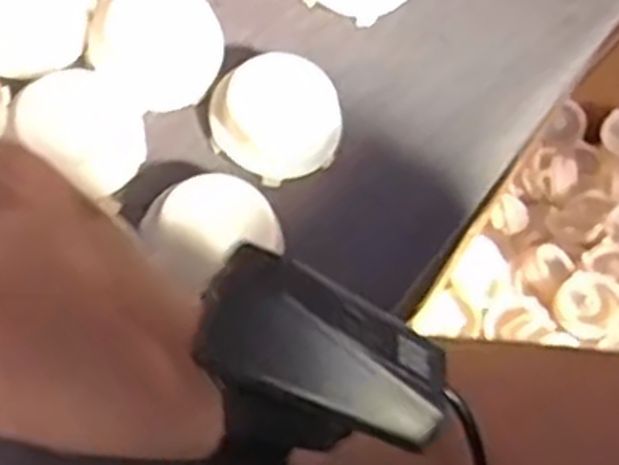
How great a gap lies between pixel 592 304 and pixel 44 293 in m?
0.71

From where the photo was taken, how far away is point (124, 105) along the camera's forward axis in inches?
15.61

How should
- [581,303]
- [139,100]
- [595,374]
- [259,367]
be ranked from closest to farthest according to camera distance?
[259,367]
[595,374]
[139,100]
[581,303]

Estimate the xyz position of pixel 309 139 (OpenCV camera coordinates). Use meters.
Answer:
(-0.001, -0.038, 0.414)

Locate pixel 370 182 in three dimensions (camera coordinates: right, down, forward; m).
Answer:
(0.025, -0.021, 0.429)

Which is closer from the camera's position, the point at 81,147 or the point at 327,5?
the point at 81,147

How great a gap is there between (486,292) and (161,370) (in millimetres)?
617

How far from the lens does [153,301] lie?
0.29m

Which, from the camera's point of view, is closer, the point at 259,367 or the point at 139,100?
the point at 259,367

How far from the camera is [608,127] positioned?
1.11 metres

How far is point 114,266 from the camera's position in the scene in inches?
11.44

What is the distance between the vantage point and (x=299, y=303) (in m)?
0.25

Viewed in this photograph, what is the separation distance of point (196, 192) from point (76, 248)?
0.309 ft

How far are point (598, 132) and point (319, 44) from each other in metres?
0.73

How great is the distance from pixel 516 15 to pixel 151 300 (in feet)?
0.85

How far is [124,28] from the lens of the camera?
40.6 centimetres

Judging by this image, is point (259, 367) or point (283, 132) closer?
point (259, 367)

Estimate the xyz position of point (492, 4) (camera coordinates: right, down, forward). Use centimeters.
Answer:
(8.3, -10.4, 47.5)

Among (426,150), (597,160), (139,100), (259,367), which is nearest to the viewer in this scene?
(259,367)

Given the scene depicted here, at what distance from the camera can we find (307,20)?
446 millimetres

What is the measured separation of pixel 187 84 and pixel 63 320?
6.67 inches

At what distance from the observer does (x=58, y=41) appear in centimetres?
39.9

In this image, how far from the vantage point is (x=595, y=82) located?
3.615ft
